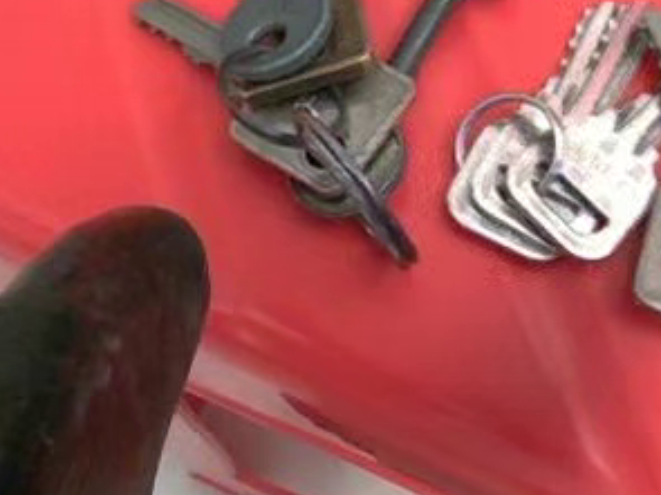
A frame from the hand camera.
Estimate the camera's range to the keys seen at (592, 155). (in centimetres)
13.3 centimetres from the camera.

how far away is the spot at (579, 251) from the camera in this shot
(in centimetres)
I'd say 12.9 centimetres.

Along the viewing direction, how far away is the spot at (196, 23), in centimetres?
Maybe 15.2 centimetres.

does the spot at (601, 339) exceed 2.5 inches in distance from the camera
Yes

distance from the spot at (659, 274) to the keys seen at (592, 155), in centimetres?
Estimated: 2.1 centimetres.

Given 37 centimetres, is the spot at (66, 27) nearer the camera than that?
Yes

